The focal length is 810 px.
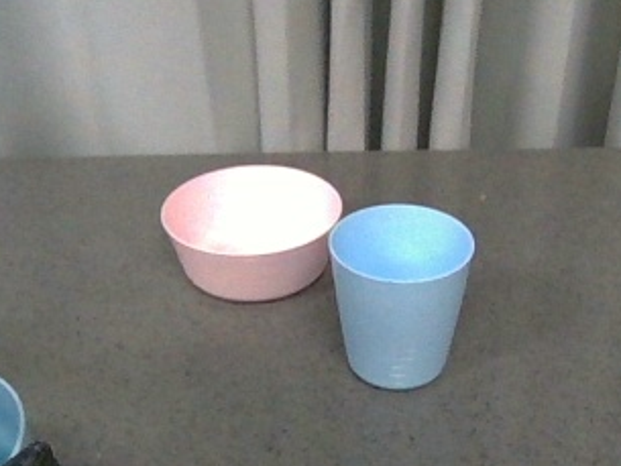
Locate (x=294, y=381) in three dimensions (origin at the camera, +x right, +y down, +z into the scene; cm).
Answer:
(-0.9, 8.5, 45.7)

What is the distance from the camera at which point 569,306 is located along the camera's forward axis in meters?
0.513

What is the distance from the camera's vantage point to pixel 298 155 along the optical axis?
28.14 inches

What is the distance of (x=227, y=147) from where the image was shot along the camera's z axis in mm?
730

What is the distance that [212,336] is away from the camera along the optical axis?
0.495 m

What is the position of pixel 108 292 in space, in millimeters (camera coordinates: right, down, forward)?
(-134, 40, 541)

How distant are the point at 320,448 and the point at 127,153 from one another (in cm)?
40.8

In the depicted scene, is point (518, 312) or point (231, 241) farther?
point (231, 241)

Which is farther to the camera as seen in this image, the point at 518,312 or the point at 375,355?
the point at 518,312

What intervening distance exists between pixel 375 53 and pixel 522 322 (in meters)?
0.292

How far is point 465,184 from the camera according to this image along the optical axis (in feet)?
2.172

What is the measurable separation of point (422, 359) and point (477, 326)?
7.7 cm

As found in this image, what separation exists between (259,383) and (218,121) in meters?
0.320

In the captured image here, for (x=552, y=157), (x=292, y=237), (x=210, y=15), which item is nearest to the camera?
(x=292, y=237)

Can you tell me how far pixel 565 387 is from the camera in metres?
0.447

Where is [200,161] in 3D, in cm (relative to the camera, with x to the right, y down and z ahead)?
(-9.5, -6.1, 71.1)

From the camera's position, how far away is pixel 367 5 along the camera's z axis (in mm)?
656

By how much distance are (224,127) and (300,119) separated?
0.067 m

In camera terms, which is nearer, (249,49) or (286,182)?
(286,182)

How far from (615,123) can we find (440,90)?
167 millimetres

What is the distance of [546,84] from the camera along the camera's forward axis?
707mm

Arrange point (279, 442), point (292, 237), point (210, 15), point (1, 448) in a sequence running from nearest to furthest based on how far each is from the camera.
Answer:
point (1, 448)
point (279, 442)
point (292, 237)
point (210, 15)

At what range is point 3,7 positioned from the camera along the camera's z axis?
0.677 m
